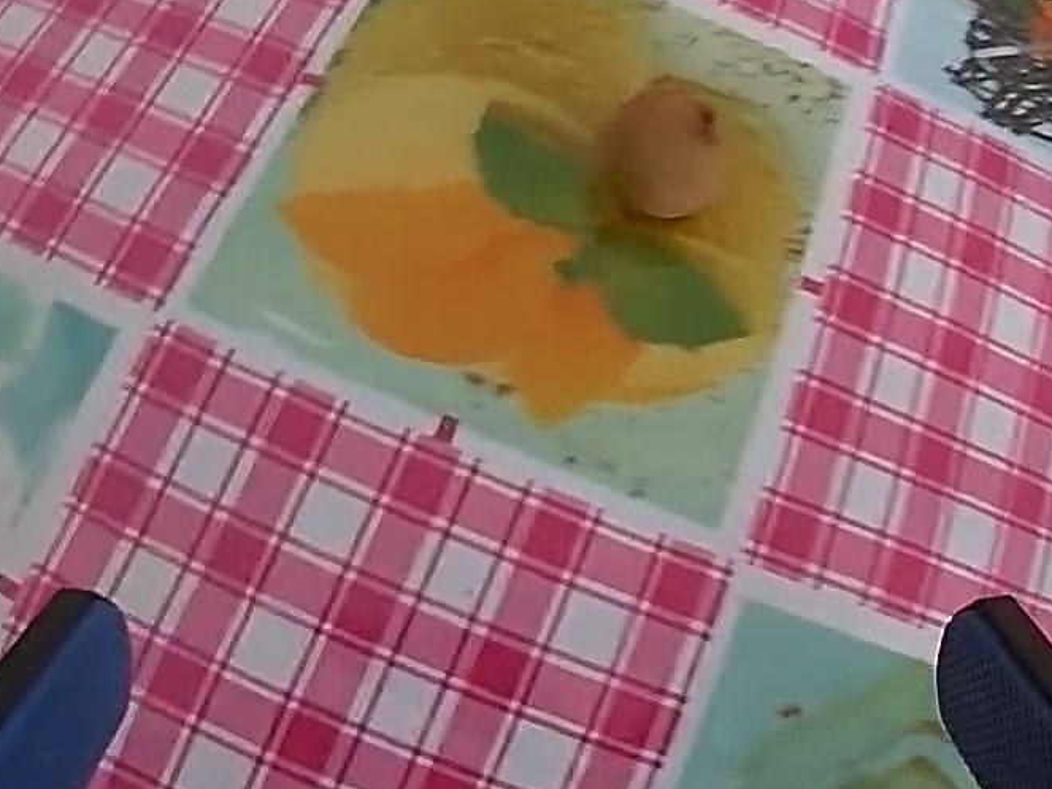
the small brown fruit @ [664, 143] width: 0.024 m
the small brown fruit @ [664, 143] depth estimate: 0.192 m
